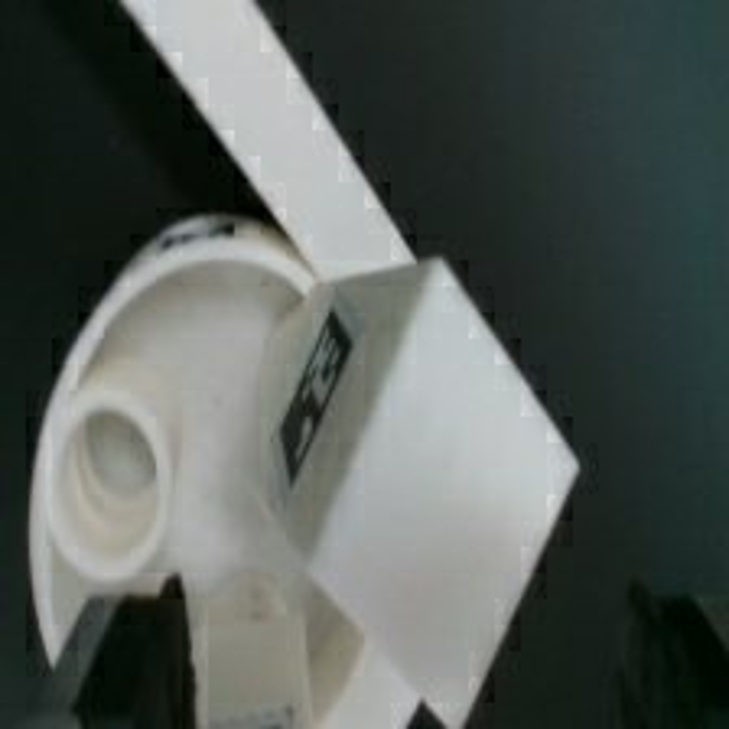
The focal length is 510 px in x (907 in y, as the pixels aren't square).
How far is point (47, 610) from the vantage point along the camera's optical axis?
14.5cm

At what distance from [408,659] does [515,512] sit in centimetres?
2.4

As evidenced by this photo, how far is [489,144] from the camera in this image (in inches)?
7.11

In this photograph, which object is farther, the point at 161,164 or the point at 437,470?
the point at 161,164

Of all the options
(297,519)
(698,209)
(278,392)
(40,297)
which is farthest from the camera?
(698,209)

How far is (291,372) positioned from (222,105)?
43 millimetres

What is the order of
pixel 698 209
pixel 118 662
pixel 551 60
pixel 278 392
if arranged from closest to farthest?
pixel 118 662, pixel 278 392, pixel 551 60, pixel 698 209

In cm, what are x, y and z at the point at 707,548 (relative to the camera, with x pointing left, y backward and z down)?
(-15.3, -23.2, 4.8)

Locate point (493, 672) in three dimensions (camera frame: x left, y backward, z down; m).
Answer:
(-0.052, -0.216, 0.074)

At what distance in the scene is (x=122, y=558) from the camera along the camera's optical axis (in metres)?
0.15

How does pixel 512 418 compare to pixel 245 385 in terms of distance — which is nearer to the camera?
pixel 512 418

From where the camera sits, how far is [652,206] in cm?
19.9

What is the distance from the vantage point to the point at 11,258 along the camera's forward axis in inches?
6.02

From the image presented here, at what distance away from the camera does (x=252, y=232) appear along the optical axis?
15.1cm

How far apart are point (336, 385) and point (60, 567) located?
99 millimetres

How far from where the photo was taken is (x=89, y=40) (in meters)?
0.15

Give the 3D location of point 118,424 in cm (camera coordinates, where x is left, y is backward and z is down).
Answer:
(7.8, -16.1, 1.2)

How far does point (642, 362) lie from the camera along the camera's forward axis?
0.21 m

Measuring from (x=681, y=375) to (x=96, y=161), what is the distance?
0.22 metres

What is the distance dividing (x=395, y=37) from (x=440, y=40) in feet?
0.05

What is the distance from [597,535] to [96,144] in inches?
8.01

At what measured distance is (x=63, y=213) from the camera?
154mm

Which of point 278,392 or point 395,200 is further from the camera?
point 395,200
